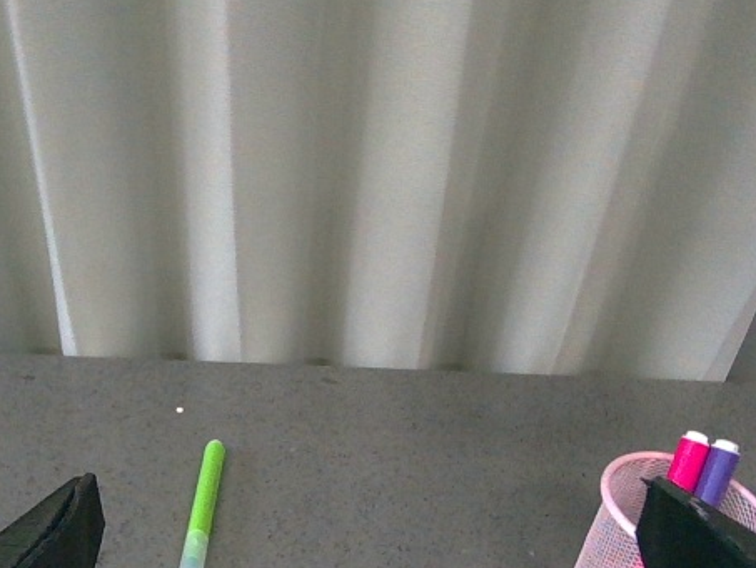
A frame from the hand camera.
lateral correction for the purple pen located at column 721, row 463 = right
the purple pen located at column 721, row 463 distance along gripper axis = 19.7 centimeters
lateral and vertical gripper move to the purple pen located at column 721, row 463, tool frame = right by 21.1 centimeters, then down by 15.0 centimeters
